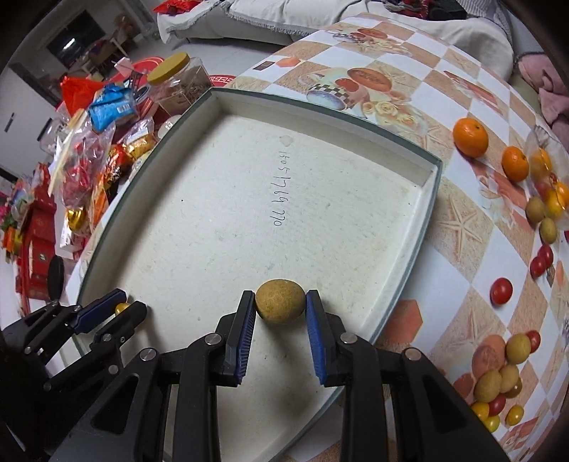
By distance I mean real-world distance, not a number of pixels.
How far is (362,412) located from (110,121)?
25.67 inches

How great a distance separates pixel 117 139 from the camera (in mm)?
413

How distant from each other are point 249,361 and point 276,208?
0.11 meters

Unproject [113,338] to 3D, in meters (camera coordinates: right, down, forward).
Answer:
(-0.110, 0.063, 0.103)

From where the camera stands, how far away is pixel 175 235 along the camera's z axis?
6.46 inches

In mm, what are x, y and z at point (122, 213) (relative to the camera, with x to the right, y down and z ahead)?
(-137, -26, 155)

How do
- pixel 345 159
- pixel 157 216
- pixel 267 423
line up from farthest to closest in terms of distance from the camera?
pixel 157 216 > pixel 345 159 > pixel 267 423

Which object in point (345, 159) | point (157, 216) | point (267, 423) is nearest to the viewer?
point (267, 423)

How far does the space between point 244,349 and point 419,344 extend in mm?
118

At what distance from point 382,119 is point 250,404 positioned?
0.26 meters

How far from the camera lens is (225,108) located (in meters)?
0.19

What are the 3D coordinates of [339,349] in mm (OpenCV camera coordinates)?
(23, 41, 75)

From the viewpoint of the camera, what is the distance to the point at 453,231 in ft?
0.42

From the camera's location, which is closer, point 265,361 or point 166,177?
point 265,361

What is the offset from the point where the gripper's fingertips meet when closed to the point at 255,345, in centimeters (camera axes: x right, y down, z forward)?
(-1.7, 3.1, 0.3)

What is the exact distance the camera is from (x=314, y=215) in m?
0.15

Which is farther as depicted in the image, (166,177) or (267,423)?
(166,177)

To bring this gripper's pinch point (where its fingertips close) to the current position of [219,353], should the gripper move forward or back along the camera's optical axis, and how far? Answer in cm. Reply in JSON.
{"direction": "back", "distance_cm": 5.6}

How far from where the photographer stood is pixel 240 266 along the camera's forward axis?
0.482ft

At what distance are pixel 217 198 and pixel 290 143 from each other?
0.07m

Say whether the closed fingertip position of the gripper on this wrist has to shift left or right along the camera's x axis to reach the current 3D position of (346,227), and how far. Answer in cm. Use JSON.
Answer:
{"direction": "right", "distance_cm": 4.3}

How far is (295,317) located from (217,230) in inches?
3.37

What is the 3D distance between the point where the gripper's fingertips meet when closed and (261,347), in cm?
3.4

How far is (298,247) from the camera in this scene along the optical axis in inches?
5.62

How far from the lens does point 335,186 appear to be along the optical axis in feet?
0.49

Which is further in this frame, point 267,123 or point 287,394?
point 267,123

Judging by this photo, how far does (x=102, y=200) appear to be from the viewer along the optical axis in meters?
0.31
